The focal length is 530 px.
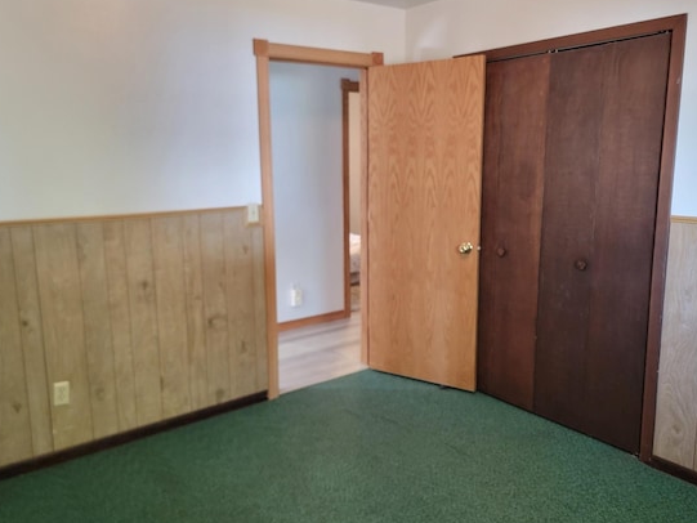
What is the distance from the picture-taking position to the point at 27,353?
7.97 feet

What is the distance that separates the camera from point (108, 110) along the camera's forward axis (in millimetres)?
2501

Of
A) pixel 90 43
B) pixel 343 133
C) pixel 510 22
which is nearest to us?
pixel 90 43

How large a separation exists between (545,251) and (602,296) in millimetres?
369

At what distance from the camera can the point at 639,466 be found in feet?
8.51

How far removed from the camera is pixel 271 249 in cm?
315

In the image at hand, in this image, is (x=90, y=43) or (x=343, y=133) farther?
(x=343, y=133)

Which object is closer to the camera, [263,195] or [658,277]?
[658,277]

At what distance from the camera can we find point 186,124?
9.01 feet

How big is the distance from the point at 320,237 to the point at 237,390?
190 centimetres

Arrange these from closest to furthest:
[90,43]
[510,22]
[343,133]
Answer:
[90,43] < [510,22] < [343,133]

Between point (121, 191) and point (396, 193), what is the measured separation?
64.4 inches

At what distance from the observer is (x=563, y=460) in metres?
2.63

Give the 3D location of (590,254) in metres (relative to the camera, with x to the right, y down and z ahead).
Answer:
(1.22, -0.04, 2.73)

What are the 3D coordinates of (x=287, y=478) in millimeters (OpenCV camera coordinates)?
(-279, 994, 2468)

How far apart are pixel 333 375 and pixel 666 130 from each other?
2.37 metres

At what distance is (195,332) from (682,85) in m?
2.62

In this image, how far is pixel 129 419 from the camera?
2770 millimetres

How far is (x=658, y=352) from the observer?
8.29 ft

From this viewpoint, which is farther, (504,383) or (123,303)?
(504,383)

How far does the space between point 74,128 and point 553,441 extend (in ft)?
9.23

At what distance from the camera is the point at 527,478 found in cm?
248

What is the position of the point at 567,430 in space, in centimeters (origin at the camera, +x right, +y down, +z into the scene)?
(116, 90, 291)
